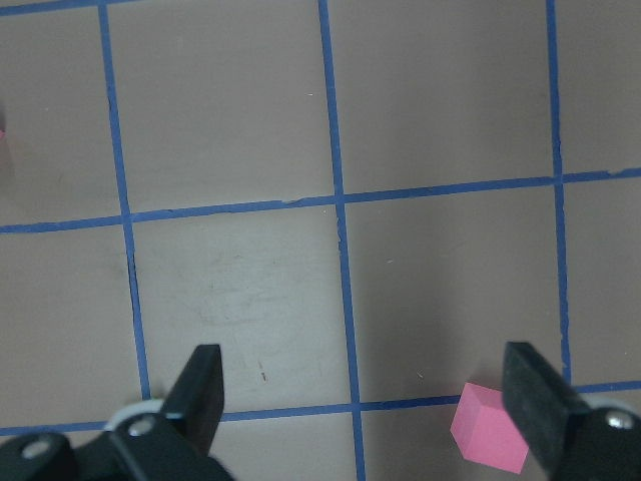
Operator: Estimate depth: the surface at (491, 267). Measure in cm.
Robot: 51.6 cm.
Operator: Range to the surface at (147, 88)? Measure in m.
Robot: 0.504 m.
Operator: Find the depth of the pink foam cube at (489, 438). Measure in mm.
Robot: 473 mm.
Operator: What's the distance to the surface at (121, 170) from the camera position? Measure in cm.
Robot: 51.3 cm.
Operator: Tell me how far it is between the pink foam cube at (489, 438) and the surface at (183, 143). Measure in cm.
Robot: 44.3 cm.
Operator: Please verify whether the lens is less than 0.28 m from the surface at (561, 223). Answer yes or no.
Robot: No.
